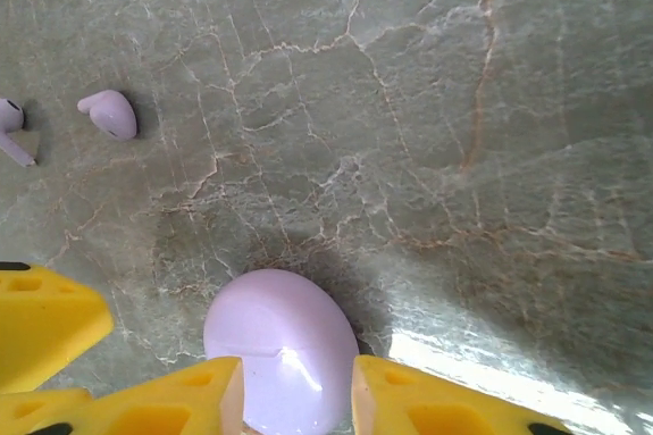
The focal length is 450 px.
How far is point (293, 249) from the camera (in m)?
0.131
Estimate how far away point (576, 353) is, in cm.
9.3
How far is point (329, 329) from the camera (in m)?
0.114
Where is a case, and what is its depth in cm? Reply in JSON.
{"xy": [275, 337], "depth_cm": 11.4}
